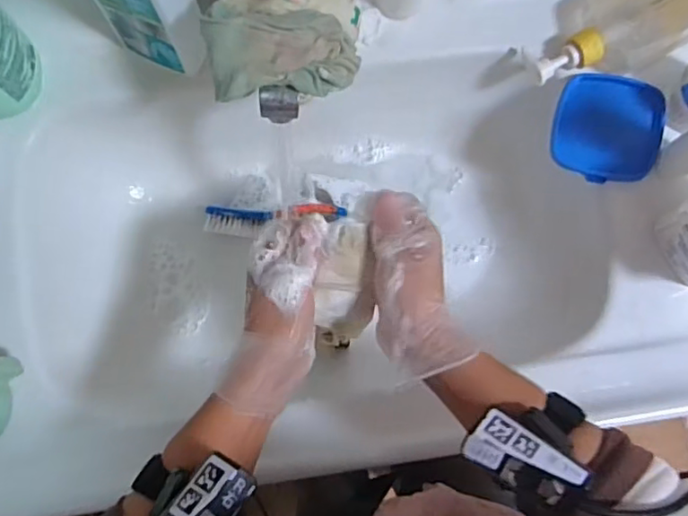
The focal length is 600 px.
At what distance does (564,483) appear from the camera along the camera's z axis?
0.332 meters

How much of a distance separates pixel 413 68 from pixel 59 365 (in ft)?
1.434

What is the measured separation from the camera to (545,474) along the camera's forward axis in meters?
0.336

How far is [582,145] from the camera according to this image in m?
0.561

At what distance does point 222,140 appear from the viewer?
64.8cm

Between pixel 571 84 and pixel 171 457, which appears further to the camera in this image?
pixel 571 84

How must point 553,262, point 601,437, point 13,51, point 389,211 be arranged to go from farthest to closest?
1. point 553,262
2. point 13,51
3. point 389,211
4. point 601,437

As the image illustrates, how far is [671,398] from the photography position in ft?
1.676

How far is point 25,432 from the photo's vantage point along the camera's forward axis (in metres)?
0.512

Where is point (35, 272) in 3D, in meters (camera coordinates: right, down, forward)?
(-0.280, 0.013, 0.543)

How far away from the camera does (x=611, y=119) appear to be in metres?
0.559

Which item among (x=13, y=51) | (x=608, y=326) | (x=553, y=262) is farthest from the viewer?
(x=553, y=262)

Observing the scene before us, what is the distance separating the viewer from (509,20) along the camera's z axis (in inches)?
22.99

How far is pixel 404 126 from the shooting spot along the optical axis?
66.4cm

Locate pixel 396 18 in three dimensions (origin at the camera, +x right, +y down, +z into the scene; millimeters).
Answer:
(49, -228, 580)

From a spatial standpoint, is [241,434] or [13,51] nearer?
[241,434]

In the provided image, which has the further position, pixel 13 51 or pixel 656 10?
pixel 656 10

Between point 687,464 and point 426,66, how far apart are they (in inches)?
45.83

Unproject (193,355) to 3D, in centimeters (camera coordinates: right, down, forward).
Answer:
(-15.8, 10.3, 62.6)

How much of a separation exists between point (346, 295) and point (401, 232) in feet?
0.199

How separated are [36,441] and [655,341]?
21.92 inches

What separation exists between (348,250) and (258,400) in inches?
4.79

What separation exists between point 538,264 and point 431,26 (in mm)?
259
